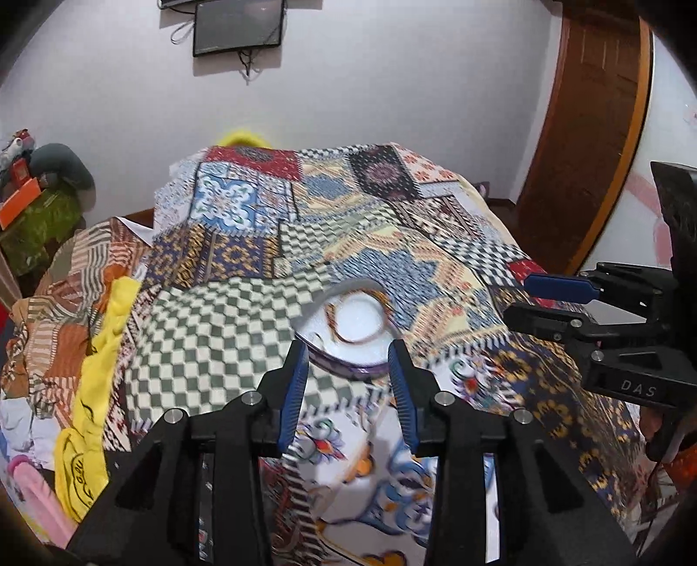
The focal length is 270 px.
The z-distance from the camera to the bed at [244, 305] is 29.6 centimetres.
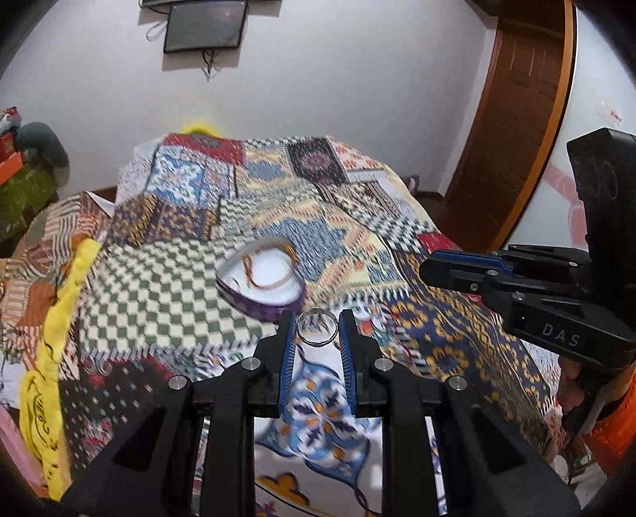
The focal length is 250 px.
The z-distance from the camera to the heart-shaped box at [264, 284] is 25.9 centimetres.
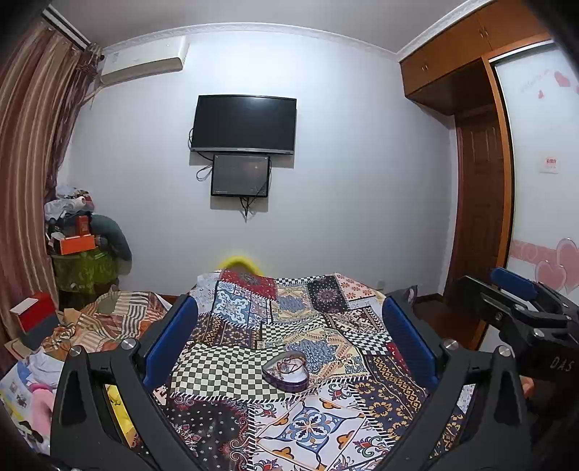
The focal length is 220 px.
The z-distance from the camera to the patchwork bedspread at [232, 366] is 43.1 centimetres.
